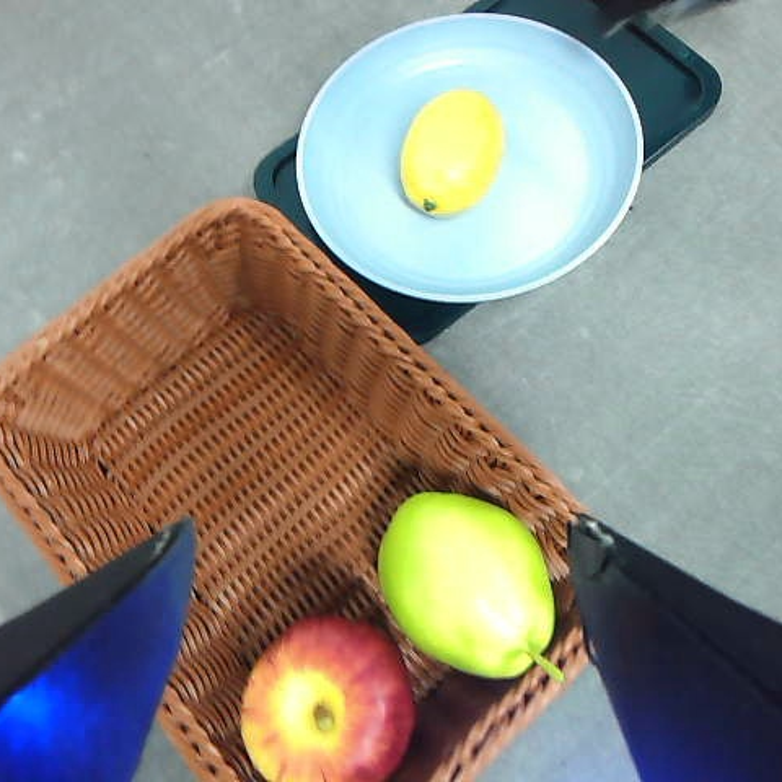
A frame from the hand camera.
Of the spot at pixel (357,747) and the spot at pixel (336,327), the spot at pixel (357,747) is higher.
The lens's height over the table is 0.40 m.
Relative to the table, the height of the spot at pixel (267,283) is 0.03 m.
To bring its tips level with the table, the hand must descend 0.27 m.
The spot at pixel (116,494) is 0.02 m above the table.
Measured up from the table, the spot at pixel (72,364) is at 0.05 m.
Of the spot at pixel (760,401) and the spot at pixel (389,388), the spot at pixel (760,401) is lower.
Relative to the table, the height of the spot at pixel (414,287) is 0.02 m.
